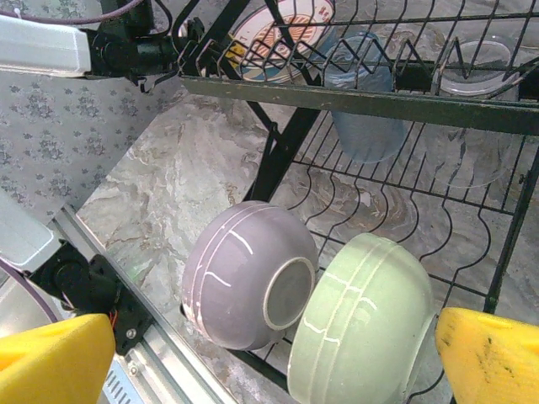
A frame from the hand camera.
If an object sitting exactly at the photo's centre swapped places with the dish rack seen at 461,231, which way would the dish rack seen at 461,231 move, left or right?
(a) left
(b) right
a
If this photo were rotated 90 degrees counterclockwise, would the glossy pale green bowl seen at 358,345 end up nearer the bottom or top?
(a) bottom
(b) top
b
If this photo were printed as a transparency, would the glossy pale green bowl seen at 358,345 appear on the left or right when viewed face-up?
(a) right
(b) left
a
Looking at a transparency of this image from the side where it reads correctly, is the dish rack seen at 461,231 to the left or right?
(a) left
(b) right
b
